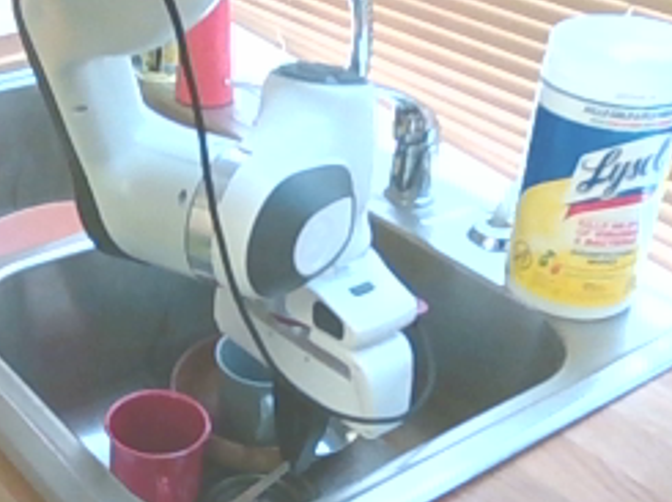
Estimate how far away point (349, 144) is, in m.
0.706
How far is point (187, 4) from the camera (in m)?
0.499
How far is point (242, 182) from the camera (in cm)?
65.7
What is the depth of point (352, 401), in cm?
79.0
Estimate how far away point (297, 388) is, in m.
0.858
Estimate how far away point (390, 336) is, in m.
0.769
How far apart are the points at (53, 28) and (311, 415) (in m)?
0.414
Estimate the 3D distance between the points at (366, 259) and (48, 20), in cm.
32.3
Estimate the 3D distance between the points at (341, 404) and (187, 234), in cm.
20.3
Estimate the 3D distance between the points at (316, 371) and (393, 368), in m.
0.070
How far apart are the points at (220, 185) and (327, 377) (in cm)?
20.4
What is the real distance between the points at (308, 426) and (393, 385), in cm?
11.7
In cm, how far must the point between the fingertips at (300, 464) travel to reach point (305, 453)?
2.3
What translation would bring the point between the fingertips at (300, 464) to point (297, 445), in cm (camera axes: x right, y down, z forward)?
-0.5, -1.8, -2.9
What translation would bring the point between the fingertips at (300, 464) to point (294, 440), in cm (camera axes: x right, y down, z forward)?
-0.7, -2.3, -2.8
